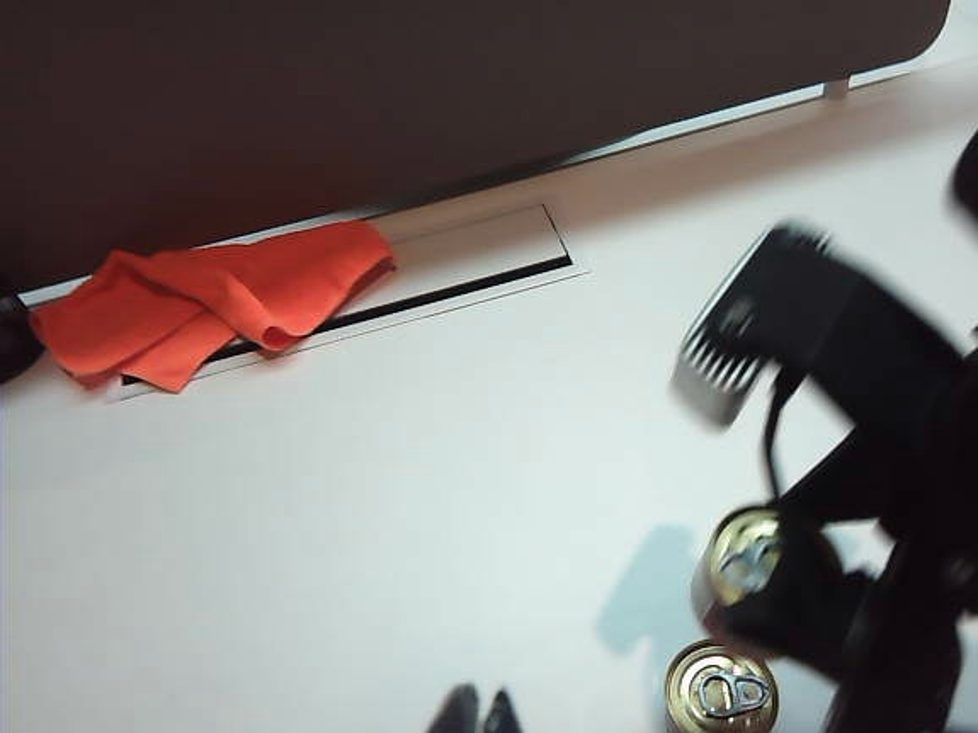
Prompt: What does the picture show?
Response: A white table with a crumpled orange-red cloth lying over a slotted panel, two drink cans with gold-coloured tops, and a black robotic arm reaching in from the right.

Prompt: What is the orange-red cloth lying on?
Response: The slotted panel in the white table

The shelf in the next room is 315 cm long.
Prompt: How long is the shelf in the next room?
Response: The shelf in the next room is 315 cm long.

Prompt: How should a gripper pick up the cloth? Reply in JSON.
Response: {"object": "cloth", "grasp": "pinch a raised fold", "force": "gentle", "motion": "lift straight up slowly"}

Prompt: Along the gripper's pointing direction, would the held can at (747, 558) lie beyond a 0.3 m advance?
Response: Nope.

